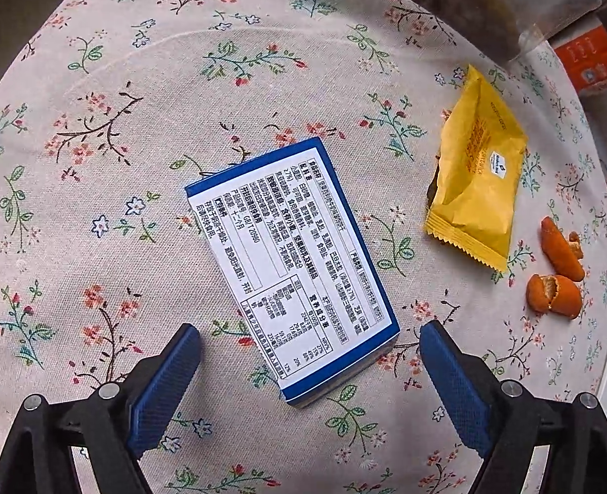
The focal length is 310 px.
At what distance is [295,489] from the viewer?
11.8 cm

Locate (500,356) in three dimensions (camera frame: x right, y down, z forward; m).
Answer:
(0.126, 0.071, 0.158)

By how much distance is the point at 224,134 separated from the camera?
0.427ft

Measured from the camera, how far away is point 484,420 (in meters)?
0.060

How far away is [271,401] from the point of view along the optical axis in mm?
123

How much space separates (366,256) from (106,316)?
113 mm

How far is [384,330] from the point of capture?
0.396 ft

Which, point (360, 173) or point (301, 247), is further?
point (360, 173)

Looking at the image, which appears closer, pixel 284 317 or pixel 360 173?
pixel 284 317

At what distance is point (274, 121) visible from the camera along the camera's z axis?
136 mm

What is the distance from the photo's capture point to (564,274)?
173 mm

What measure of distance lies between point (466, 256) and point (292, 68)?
0.141m

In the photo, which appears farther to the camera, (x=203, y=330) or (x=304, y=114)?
(x=304, y=114)

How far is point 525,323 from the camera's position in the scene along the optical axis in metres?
0.168

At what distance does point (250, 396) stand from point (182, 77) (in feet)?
0.504

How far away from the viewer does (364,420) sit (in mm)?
133

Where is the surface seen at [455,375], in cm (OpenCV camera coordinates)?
(4.8, 4.1, 8.2)

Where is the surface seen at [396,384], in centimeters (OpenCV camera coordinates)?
(4.7, 7.0, 14.0)

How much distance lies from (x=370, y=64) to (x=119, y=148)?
0.467ft

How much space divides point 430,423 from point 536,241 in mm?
148

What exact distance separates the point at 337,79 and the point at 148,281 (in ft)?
0.448
